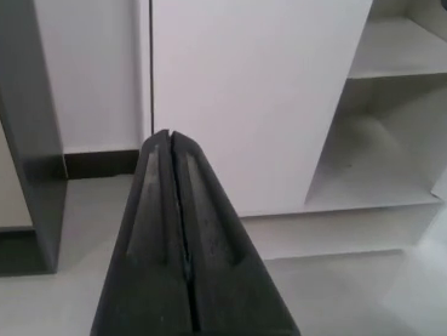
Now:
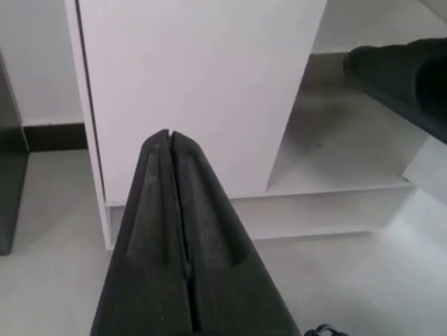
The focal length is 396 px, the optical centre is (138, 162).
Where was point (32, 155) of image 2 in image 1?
[70, 183]
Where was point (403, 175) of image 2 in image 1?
[432, 192]
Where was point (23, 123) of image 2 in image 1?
[64, 151]
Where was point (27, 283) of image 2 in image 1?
[74, 299]
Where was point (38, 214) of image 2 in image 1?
[80, 235]
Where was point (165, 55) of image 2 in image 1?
[220, 76]
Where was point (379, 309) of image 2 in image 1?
[420, 323]
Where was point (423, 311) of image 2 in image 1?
out of view
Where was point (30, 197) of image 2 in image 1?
[72, 220]
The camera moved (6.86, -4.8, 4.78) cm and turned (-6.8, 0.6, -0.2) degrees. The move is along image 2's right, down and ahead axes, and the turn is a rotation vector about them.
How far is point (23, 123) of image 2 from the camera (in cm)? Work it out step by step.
Same point in image 1: (64, 151)
Lens distortion: small
With the camera's turn undone = (64, 151) rotated by (6.8, -0.6, 0.2) degrees = (59, 103)
Shift in x = 59 − 23 = 36 px
Pixels from centre = 59 − 138 = -79 px
Depth = (focal length × move right − pixels from centre × move ahead) / shift = (396 × 6.86 − (-79) × 4.78) / 36 = (2716.56 − (-377.62)) / 36 = 3094.18 / 36 = 85.9 cm
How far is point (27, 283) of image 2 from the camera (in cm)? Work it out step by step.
Same point in image 1: (74, 299)
Lens distortion: small
With the camera's turn undone = (74, 299) rotated by (6.8, -0.6, 0.2) degrees = (72, 248)
Shift in x = 72 − 27 = 45 px
Pixels from centre = 72 − 138 = -66 px
Depth = (focal length × move right − pixels from centre × move ahead) / shift = (396 × 6.86 − (-66) × 4.78) / 45 = (2716.56 − (-315.48)) / 45 = 3032.04 / 45 = 67.4 cm
